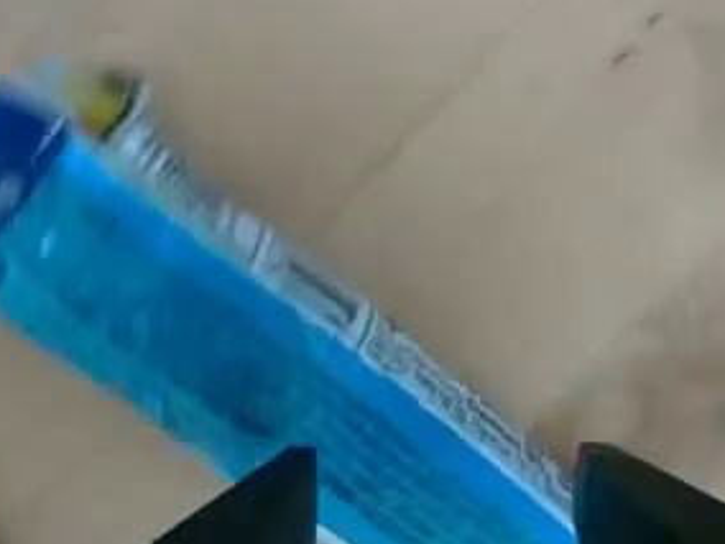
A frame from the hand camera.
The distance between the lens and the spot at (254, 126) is 128 millimetres.
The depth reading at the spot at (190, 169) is 126 millimetres.
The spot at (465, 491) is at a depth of 124 millimetres.
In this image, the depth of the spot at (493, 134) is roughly 134 millimetres.
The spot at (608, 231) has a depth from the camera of 140 millimetres.
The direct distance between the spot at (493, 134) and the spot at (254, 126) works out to 38 millimetres.
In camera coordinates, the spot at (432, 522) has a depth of 124 millimetres.
